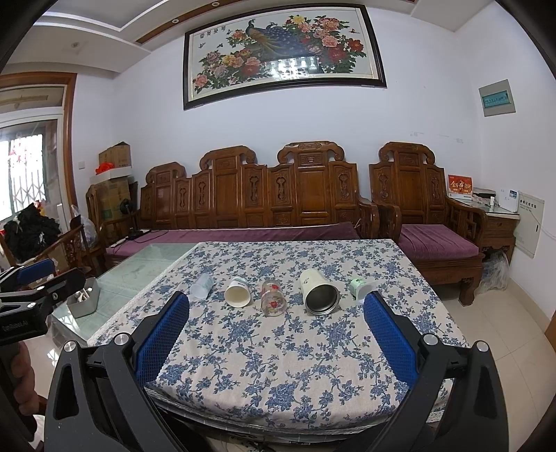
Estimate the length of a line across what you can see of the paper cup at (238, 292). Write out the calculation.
Actual size ~ 7.3 cm
Edges: (227, 286), (250, 299)
Size in pixels = sqrt((250 - 227)**2 + (299 - 286)**2) = 26 px
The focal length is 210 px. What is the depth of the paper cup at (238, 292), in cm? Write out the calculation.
Depth = focal length * actual size / size in pixels = 210 * 7.3 / 26 = 59.0 cm
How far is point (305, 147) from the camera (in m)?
1.572
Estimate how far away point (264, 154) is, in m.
1.680
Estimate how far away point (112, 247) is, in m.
1.463
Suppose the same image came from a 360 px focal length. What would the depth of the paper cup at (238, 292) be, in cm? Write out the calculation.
Depth = focal length * actual size / size in pixels = 360 * 7.3 / 26 = 101.1 cm
